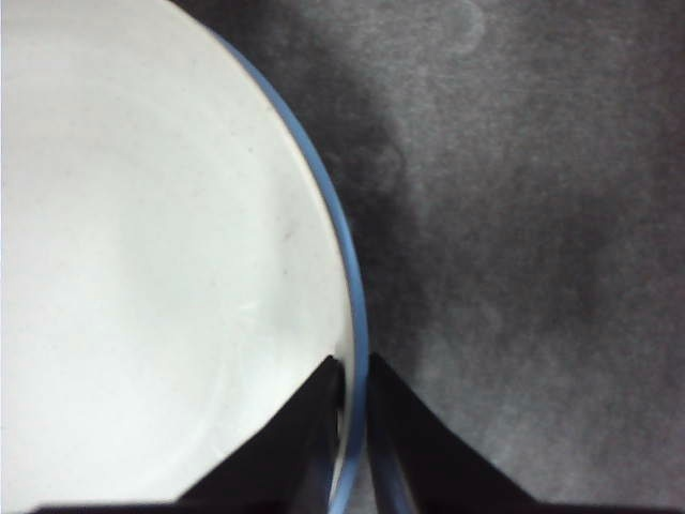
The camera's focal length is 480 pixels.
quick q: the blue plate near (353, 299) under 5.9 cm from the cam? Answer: No.
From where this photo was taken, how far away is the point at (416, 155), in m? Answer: Estimated at 0.134 m.
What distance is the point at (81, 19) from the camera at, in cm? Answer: Depth: 14.1 cm.
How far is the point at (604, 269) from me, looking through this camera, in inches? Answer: It's 4.9 in away.
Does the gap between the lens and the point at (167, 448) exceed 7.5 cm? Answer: Yes.
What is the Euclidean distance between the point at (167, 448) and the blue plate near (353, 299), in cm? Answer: That's roughly 8.6 cm.
